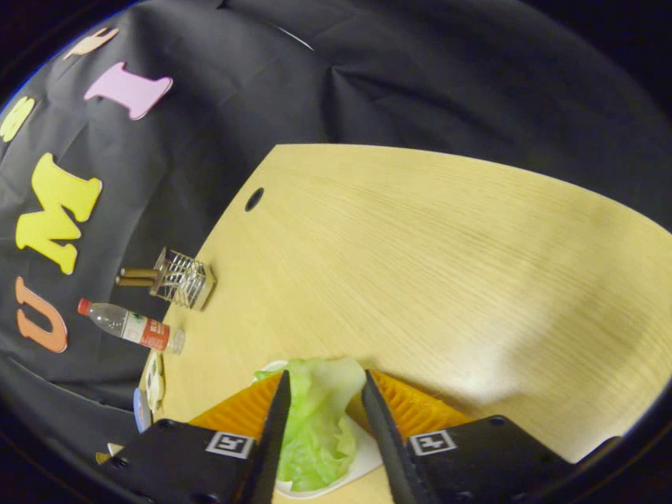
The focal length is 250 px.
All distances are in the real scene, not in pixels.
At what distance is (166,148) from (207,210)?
0.265 meters

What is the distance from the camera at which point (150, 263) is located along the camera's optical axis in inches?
24.79

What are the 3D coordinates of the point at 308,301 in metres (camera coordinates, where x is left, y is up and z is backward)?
(0.025, -0.054, -0.233)

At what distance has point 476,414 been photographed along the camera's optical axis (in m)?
0.096

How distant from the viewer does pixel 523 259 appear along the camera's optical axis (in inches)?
5.04

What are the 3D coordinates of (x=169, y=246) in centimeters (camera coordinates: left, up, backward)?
(51.3, 2.6, -65.6)

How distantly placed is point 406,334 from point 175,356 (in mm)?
502

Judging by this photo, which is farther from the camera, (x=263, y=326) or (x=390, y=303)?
(x=263, y=326)

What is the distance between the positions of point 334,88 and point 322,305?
777 mm

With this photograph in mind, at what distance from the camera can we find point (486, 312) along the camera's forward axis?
12.9 cm

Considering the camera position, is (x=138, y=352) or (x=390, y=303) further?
(x=138, y=352)

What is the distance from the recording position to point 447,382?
12.0 centimetres

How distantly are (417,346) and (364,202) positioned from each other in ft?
0.556

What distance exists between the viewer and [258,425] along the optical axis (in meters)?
0.073

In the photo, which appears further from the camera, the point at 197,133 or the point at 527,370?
the point at 197,133

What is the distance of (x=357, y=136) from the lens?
79.8 cm

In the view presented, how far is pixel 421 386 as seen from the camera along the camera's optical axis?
0.129 meters

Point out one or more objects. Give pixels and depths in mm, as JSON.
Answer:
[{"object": "orange ridged mat", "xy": [410, 405], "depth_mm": 91}]
